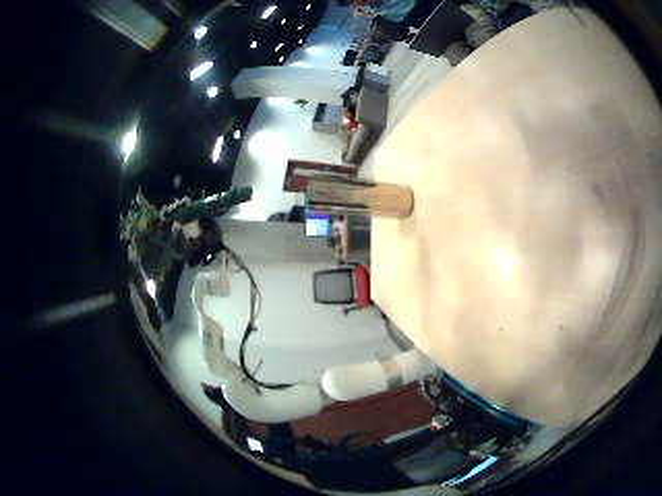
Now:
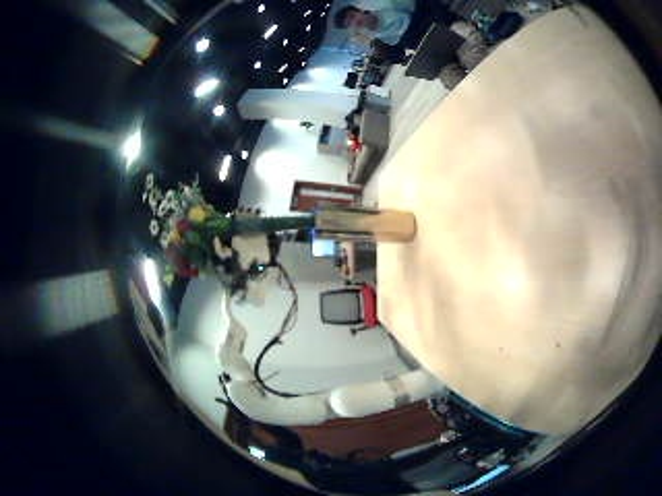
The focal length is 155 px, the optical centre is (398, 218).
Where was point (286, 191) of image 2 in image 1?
[279, 170]
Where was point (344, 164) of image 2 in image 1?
[339, 143]
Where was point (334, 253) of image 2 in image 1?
[327, 232]
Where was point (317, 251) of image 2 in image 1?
[310, 230]
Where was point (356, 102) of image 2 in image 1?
[354, 79]
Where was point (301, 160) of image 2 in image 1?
[295, 139]
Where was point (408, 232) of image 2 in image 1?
[405, 207]
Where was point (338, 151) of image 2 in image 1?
[333, 130]
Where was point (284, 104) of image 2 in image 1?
[279, 82]
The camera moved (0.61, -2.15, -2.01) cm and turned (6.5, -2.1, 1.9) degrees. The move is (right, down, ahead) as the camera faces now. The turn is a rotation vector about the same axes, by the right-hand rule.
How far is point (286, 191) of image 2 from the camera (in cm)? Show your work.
In image 1: (279, 170)
Lens distortion: too large to triangulate
Depth by eye ~ 336.7 cm
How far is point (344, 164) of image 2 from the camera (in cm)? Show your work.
In image 1: (339, 143)
Lens distortion: too large to triangulate
Depth by eye ~ 422.0 cm
